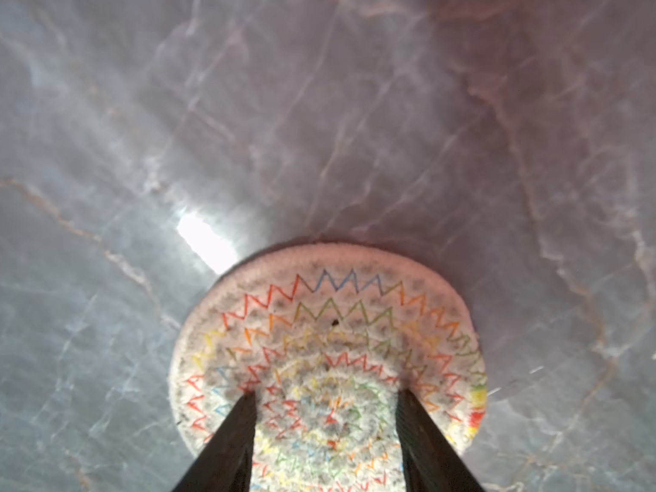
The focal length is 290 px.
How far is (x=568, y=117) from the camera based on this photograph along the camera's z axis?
72mm

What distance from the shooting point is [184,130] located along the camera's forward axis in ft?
0.239

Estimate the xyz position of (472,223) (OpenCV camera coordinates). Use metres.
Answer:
(0.041, -0.006, 0.082)

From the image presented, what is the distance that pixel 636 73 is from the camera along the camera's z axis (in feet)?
0.228

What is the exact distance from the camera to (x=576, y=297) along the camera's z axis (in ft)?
0.295

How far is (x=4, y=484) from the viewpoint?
0.383ft

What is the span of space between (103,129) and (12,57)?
0.023 m

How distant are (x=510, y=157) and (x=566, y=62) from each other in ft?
0.074

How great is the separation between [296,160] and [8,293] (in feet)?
0.319

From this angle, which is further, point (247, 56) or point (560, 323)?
point (560, 323)

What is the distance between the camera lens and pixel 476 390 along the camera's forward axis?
95 mm

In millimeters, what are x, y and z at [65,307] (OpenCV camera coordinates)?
(-82, 18, 90)

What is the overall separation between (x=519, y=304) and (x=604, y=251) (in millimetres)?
27

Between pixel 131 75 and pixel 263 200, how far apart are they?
0.041 meters

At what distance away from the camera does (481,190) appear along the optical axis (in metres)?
0.078

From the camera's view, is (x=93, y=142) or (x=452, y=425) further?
(x=452, y=425)

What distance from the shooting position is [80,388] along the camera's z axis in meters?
0.100

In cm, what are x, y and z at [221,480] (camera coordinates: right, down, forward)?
(-2.4, 5.0, 6.6)

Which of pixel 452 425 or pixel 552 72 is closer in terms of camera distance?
pixel 552 72

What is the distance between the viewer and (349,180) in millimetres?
77

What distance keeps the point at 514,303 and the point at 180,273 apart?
0.103 metres
